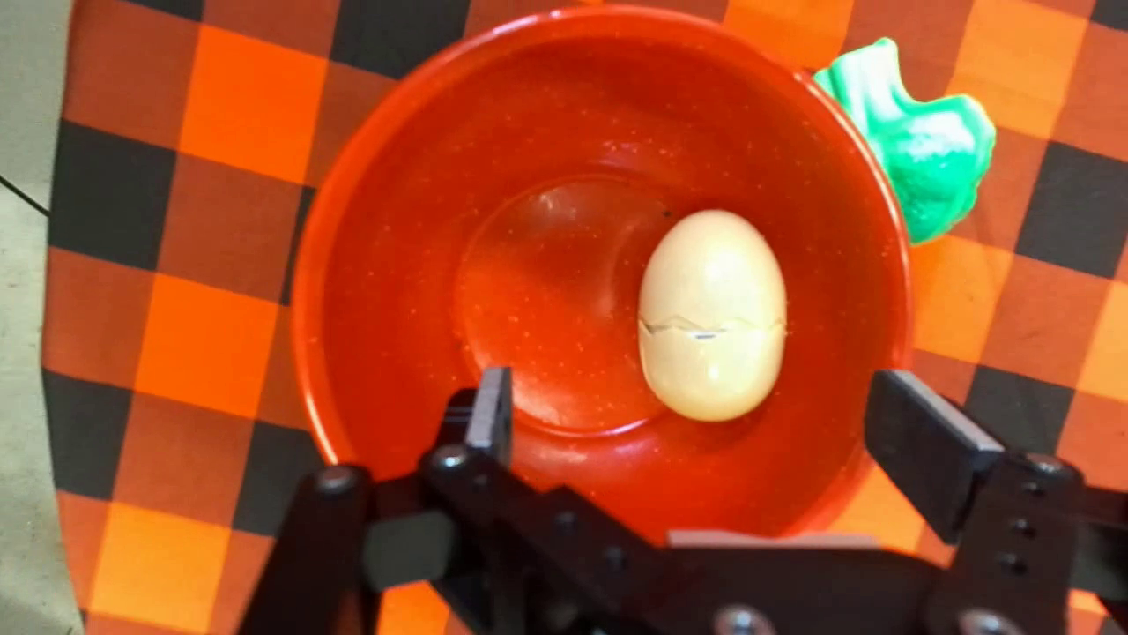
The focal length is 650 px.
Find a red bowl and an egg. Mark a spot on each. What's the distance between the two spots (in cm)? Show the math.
Red bowl: at (604, 120), depth ≈ 19.2 cm
Egg: at (710, 296), depth ≈ 18.6 cm
Offset in the image plane ≈ 6.1 cm
Depth offset = 19.2 − 18.6 = 0.6 cm
Distance = √(offset in the image plane² + depth offset²) = √(6.1² + 0.6²) = 6.1 cm
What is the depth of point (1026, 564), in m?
0.085
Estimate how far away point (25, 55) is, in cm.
86.1
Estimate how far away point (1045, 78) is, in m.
0.215
